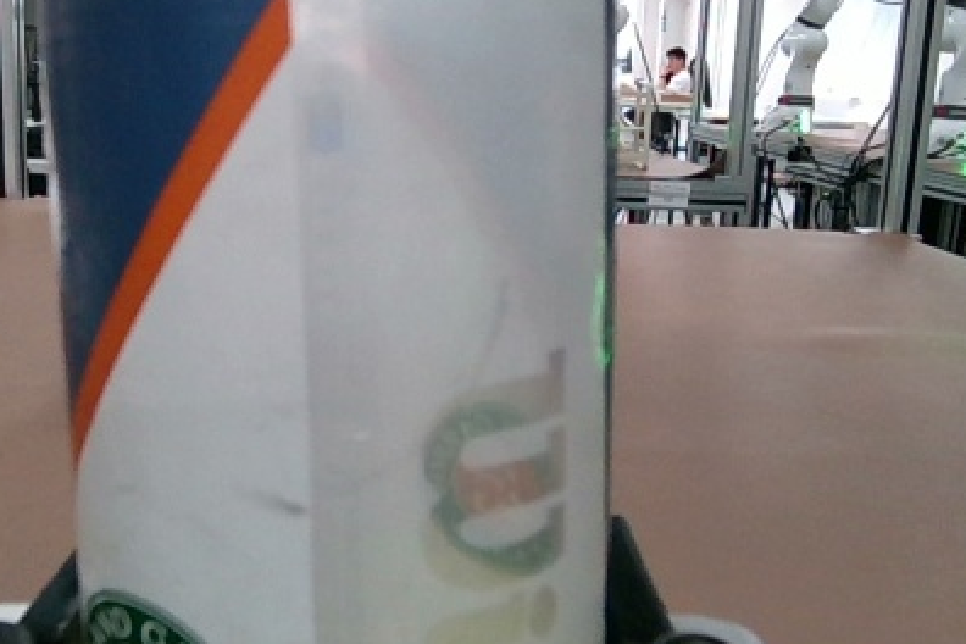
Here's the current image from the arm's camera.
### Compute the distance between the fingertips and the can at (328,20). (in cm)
11.2

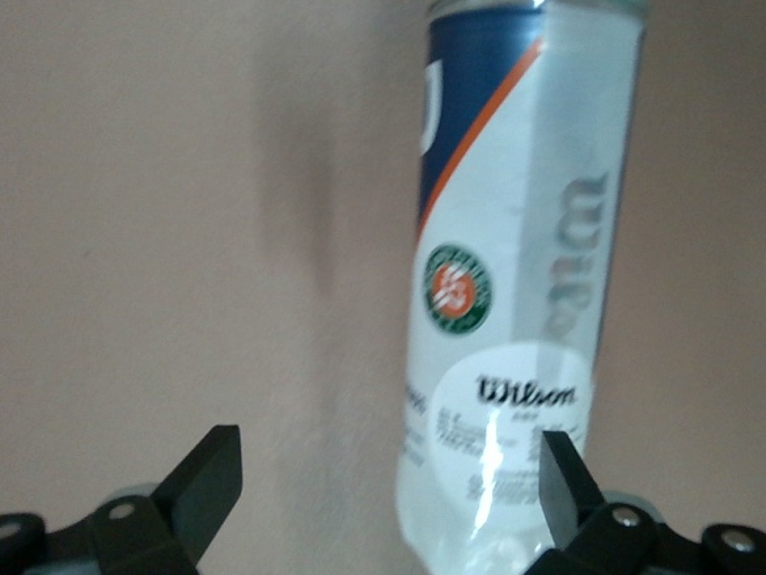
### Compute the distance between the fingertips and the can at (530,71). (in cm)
12.7

